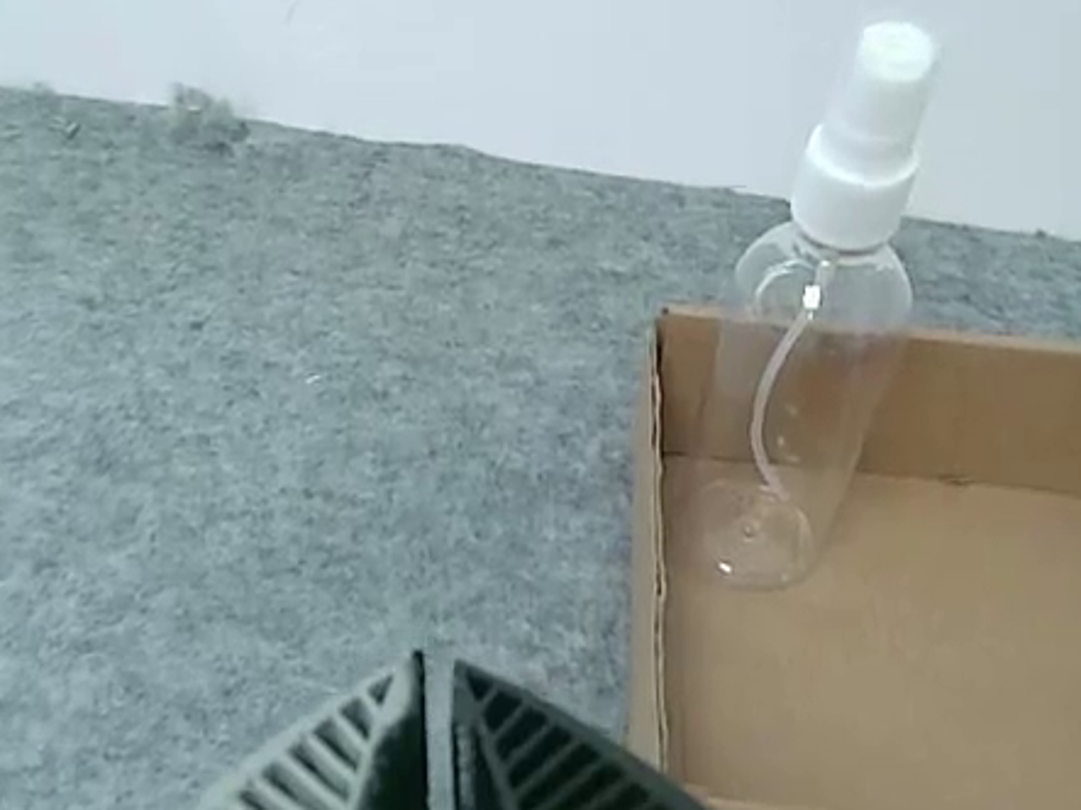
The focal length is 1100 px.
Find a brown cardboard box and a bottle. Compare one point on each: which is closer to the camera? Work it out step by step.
Brown cardboard box: at (1030, 713), depth ≈ 28.6 cm
Bottle: at (826, 279), depth ≈ 24.2 cm
Depths: 24.2 < 28.6
Closer to the camera: bottle
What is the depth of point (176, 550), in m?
0.304
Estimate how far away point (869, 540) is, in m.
0.322
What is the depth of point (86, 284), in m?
0.381
